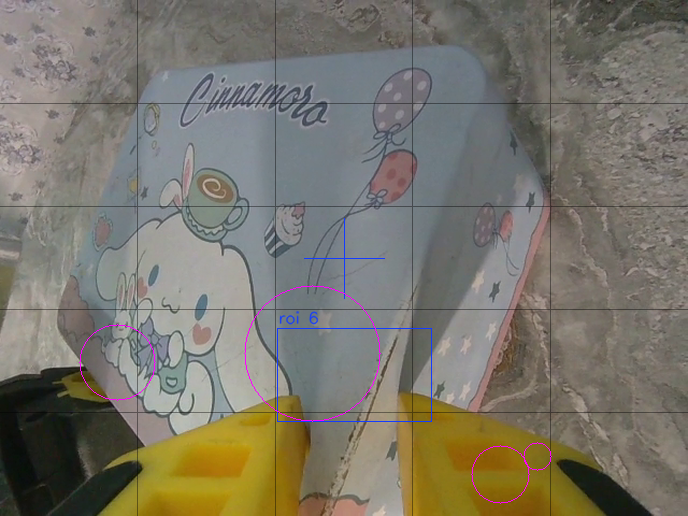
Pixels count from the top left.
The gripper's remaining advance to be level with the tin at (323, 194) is 1.2in.
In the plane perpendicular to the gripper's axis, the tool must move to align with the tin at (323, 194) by 0.3in to the left and 1.7in up.
